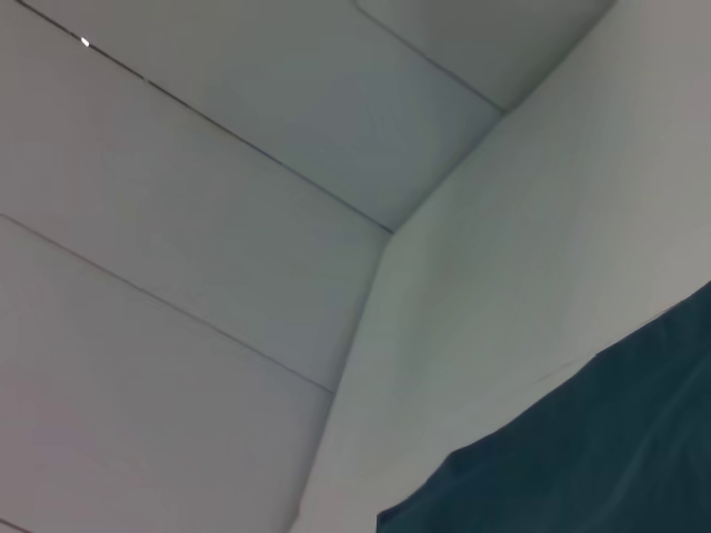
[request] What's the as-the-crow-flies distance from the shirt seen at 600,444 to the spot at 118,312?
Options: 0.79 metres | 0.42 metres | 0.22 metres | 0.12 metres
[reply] 0.79 metres
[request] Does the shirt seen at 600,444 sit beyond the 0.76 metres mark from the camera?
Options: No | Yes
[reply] No
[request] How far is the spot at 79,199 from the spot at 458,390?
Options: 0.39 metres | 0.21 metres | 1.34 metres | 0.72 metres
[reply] 0.72 metres
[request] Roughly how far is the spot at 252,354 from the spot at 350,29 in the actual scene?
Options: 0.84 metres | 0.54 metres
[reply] 0.54 metres
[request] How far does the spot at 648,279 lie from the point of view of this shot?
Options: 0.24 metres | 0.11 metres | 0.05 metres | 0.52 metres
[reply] 0.52 metres
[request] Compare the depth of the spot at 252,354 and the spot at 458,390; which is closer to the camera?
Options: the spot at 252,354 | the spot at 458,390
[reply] the spot at 458,390
